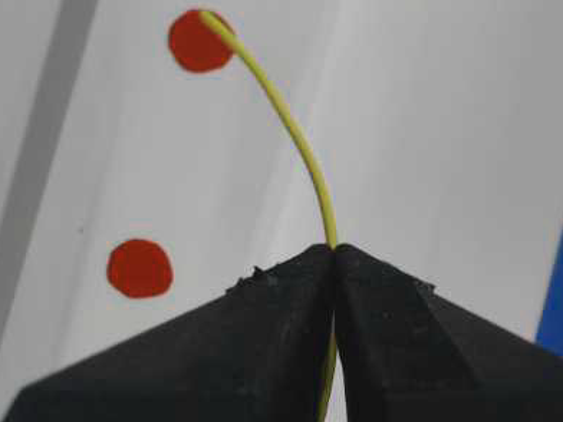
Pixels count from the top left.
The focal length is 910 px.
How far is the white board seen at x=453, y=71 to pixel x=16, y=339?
About 142 millimeters.

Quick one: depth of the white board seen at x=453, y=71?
Maybe 266 millimeters.

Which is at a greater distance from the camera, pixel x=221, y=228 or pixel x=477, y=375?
Pixel x=221, y=228 is further.

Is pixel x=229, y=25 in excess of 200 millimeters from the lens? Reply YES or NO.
YES.

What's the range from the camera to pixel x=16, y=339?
Maybe 238 millimeters.

